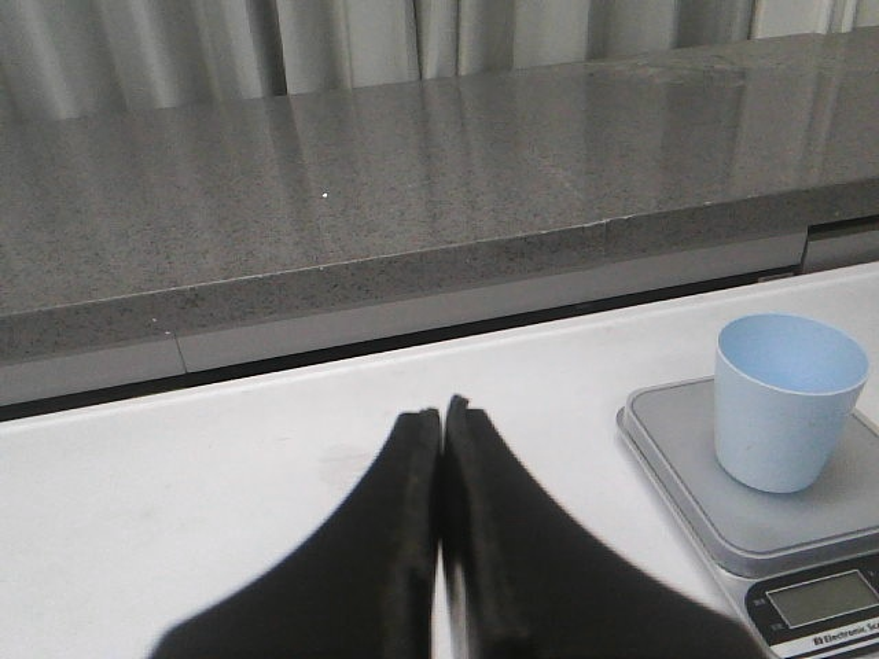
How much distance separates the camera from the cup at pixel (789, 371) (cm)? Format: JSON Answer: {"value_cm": 39.8}
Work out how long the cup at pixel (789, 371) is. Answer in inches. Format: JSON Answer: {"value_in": 3.9}
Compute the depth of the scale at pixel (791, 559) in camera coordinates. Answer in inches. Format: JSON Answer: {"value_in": 14.1}
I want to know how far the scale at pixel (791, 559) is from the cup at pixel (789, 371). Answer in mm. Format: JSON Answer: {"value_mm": 105}
